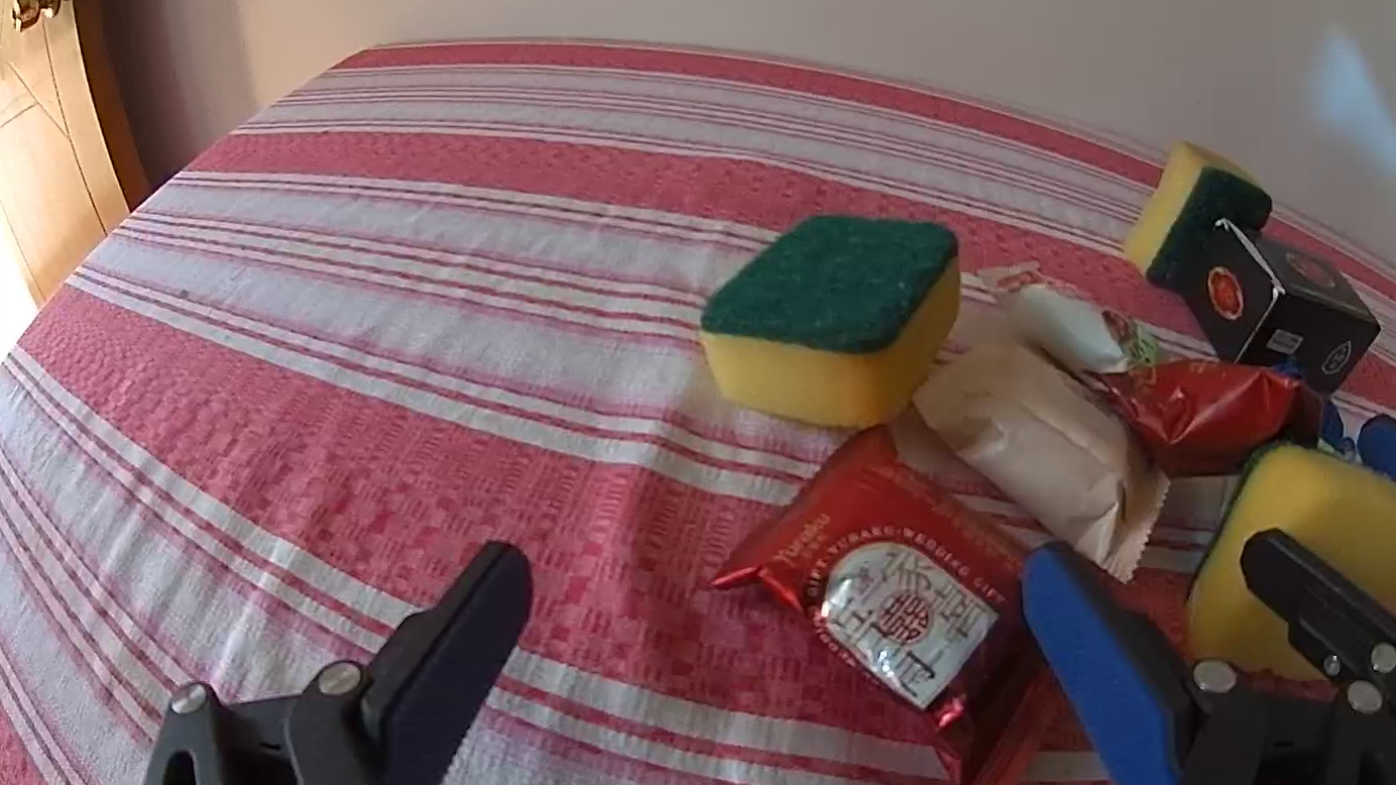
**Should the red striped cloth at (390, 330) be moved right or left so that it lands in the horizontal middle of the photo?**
right

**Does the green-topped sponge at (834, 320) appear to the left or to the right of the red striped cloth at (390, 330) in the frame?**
right

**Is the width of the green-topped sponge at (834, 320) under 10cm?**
Yes.

